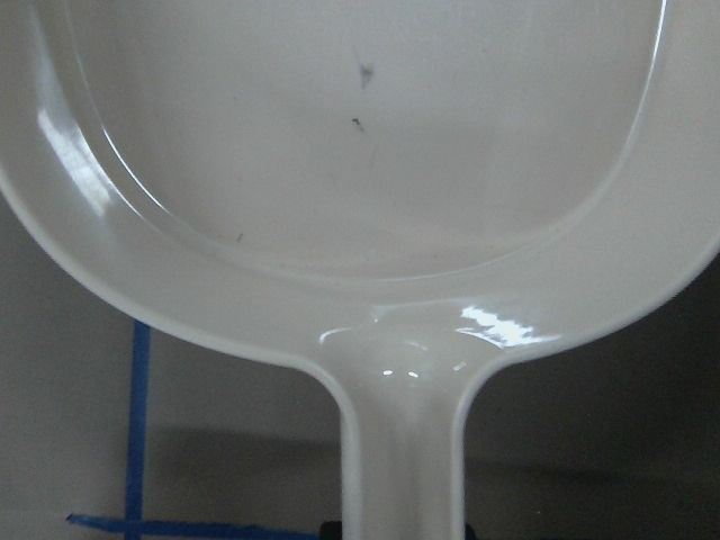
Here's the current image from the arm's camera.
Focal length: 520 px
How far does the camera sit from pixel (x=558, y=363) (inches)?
Around 12.1 in.
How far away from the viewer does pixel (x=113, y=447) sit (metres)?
Around 0.309 m.
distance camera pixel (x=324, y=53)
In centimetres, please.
Around 18.3 cm.
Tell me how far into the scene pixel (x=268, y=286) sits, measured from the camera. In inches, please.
Around 6.8 in.
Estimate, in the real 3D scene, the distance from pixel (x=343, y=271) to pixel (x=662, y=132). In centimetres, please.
Around 12.0 cm.
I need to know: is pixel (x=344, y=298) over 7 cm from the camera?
Yes.
